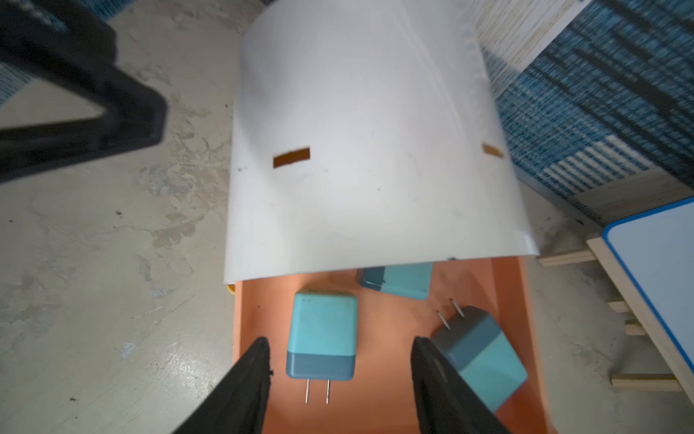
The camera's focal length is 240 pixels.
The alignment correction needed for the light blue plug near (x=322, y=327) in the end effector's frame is 0.5 inches to the left and 1.4 inches down.
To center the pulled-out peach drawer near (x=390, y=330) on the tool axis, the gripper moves 1.3 inches to the right and 2.3 inches down.
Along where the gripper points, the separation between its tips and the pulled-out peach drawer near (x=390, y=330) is 2.3 inches.
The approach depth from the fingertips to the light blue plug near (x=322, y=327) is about 1.6 inches.
